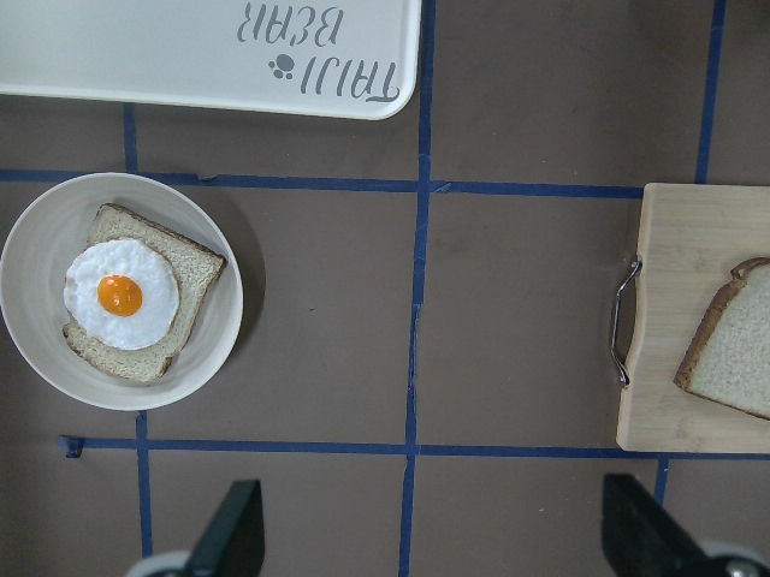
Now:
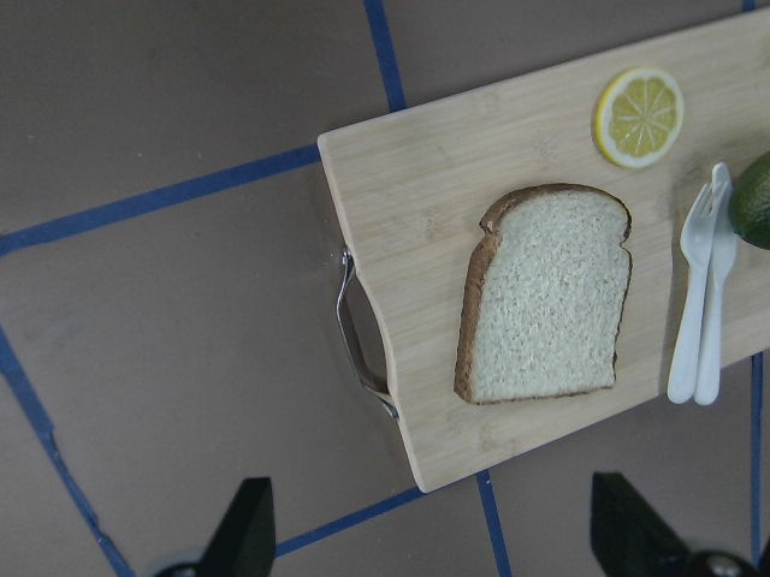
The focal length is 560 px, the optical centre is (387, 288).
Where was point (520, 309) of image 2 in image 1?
[742, 337]
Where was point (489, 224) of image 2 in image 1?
[740, 271]
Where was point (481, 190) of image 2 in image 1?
[740, 249]
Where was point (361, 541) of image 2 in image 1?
[562, 472]
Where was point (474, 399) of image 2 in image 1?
[690, 388]
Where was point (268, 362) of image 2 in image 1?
[559, 314]
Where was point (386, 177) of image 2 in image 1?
[683, 220]
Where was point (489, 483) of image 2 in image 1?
[666, 471]
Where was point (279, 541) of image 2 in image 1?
[511, 445]
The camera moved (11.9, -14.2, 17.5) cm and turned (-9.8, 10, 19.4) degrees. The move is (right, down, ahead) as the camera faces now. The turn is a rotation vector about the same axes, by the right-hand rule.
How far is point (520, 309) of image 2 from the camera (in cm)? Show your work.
In image 1: (742, 337)
Lens distortion: small
Without the rotation = (742, 337) rotated by (9.8, -10, -19.4) degrees = (604, 146)
Parallax in y = 146 - 309 = -163 px
Pixels from centre = 146 - 288 = -142 px
Depth = (focal length · move down - pixels from centre · move ahead) / parallax = (560 · (-14.2) - (-142) · 17.5) / (-163) = (-7952 - (-2485)) / (-163) = -5467 / (-163) = 33.5 cm
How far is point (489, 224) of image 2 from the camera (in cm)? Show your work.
In image 1: (740, 271)
Lens distortion: small
Without the rotation = (740, 271) rotated by (9.8, -10, -19.4) degrees = (588, 85)
Parallax in y = 85 - 224 = -139 px
Pixels from centre = 85 - 288 = -203 px
Depth = (focal length · move down - pixels from centre · move ahead) / parallax = (560 · (-14.2) - (-203) · 17.5) / (-139) = (-7952 - (-3552.5)) / (-139) = -4399.5 / (-139) = 31.7 cm
